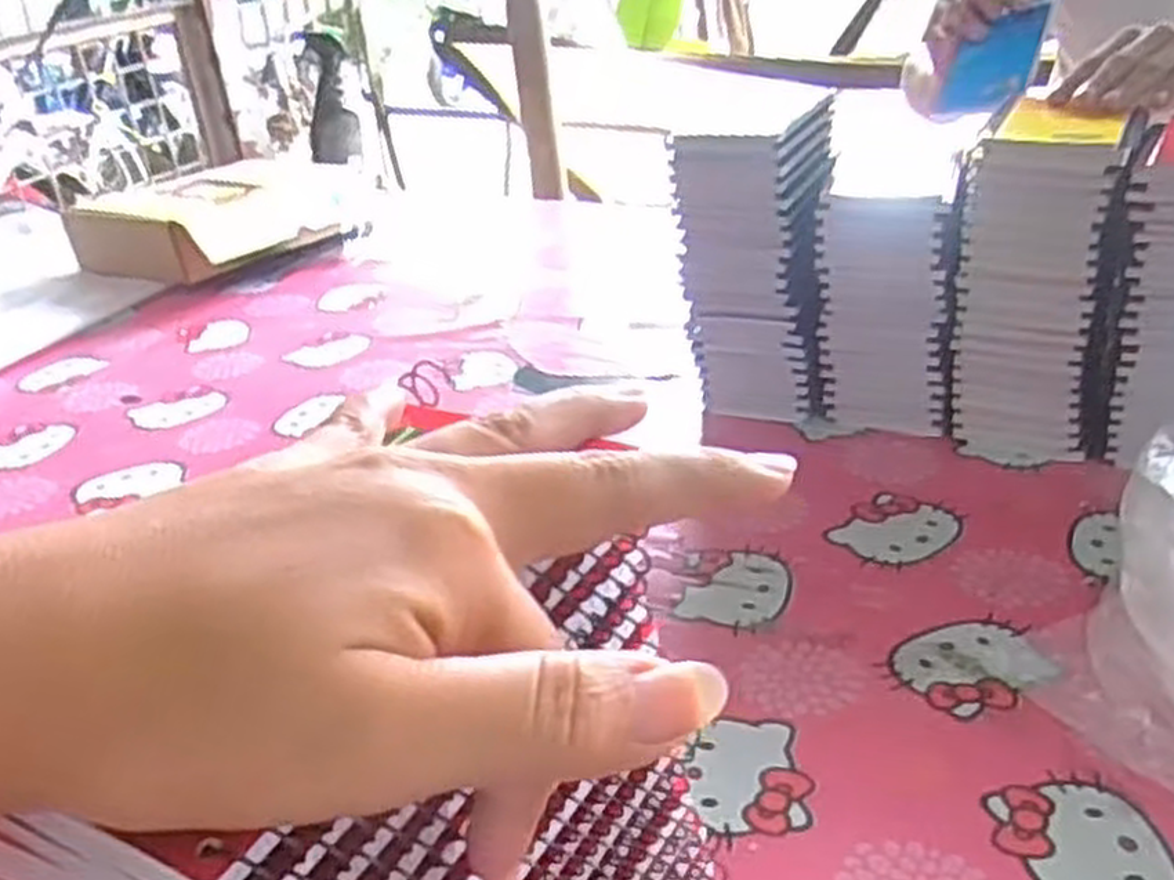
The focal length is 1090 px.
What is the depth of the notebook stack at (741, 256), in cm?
84.5
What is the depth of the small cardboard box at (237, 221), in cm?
131.7
